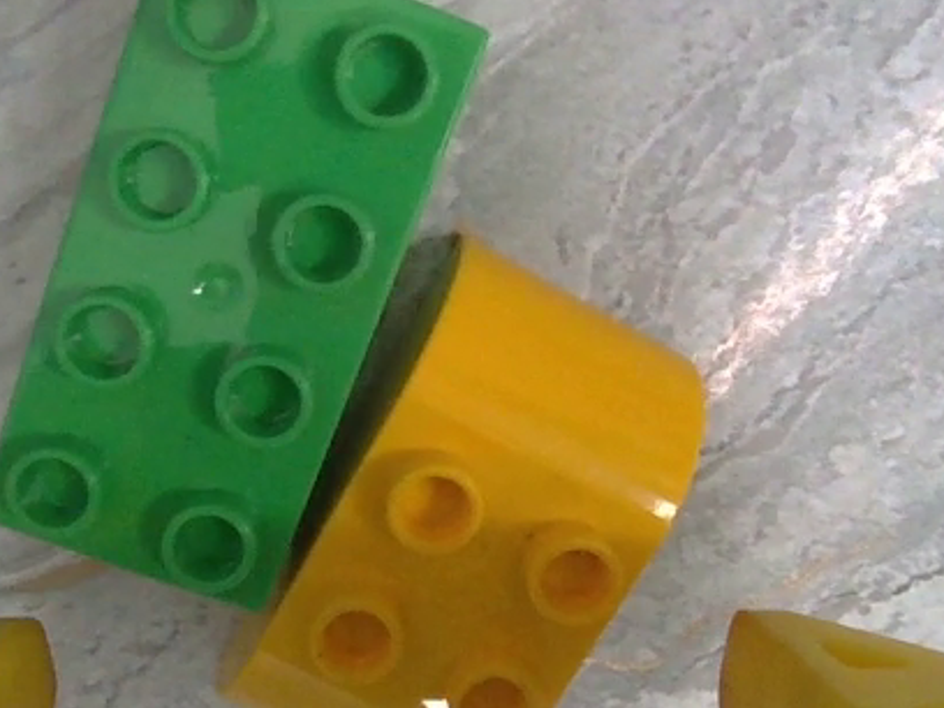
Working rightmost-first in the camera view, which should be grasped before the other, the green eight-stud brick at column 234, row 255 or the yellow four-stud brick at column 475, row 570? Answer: The yellow four-stud brick.
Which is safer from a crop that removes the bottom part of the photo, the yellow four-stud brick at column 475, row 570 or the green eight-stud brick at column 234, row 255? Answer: The green eight-stud brick.
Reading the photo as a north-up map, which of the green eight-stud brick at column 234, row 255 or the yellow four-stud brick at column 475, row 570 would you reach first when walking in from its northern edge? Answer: The green eight-stud brick.
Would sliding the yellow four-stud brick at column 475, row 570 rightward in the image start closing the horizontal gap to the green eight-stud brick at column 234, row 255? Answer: No.
